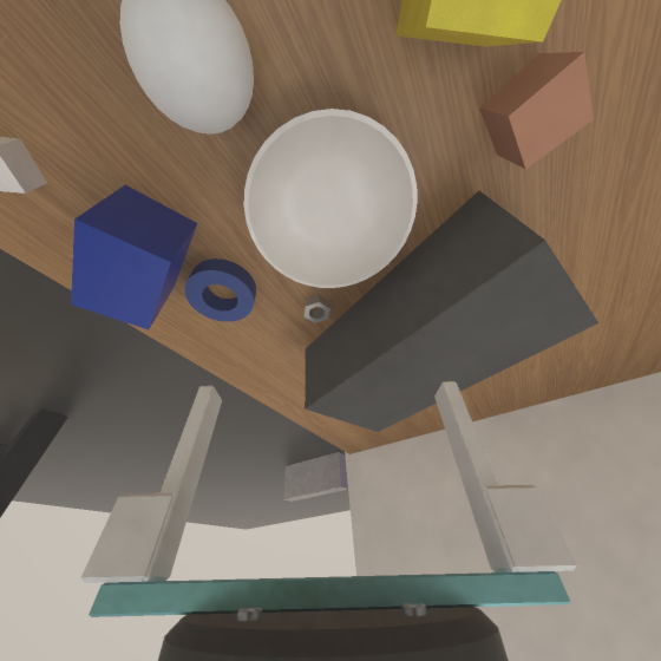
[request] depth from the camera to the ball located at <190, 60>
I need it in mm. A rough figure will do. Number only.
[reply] 110
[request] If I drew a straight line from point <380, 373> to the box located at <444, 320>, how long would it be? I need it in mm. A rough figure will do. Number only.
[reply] 75
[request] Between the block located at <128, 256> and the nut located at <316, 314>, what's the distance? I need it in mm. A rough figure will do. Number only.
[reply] 167
